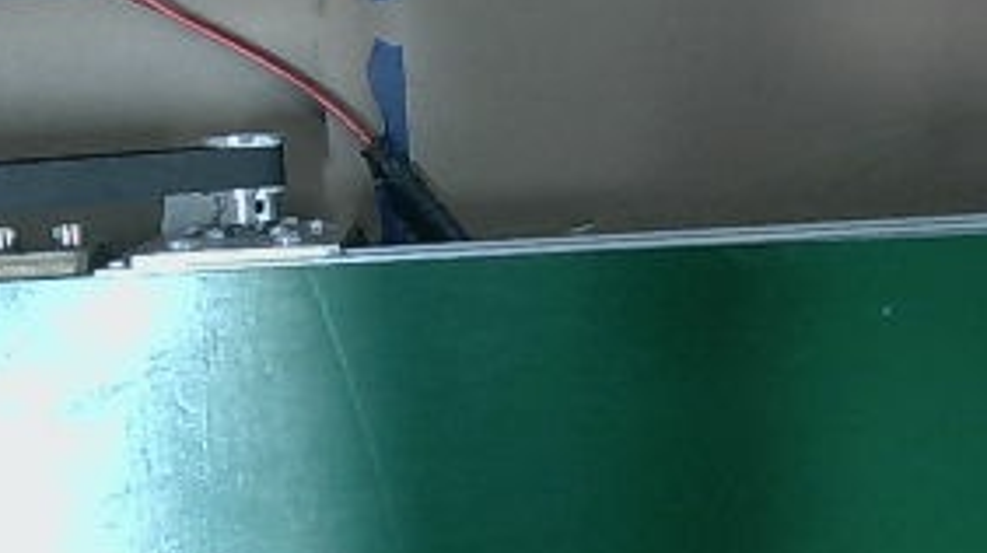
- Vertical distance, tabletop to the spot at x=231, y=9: 0.0 in.
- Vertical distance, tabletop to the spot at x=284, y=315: 2.9 in.
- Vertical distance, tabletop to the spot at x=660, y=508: 2.9 in.
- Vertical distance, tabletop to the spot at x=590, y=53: 0.0 in.
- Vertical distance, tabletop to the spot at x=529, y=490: 2.9 in.
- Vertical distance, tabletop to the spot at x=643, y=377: 2.9 in.
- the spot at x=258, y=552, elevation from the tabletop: 2.9 in.
